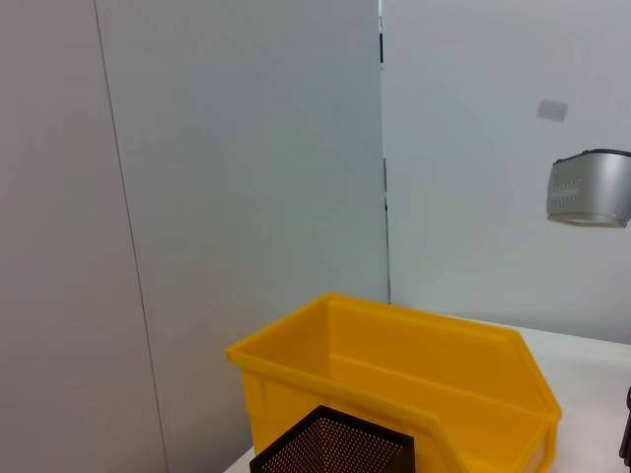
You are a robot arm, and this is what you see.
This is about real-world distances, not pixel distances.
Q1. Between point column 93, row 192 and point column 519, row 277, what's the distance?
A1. approx. 528mm

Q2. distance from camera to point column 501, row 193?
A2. approx. 736mm

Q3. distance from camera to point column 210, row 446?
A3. approx. 565mm

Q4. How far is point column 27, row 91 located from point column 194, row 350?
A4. approx. 256mm

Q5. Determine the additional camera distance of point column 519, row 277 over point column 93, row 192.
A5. approx. 309mm

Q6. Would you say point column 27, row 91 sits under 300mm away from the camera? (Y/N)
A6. N

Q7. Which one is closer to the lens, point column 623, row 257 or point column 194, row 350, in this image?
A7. point column 194, row 350

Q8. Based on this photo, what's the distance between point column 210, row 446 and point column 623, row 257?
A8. approx. 500mm

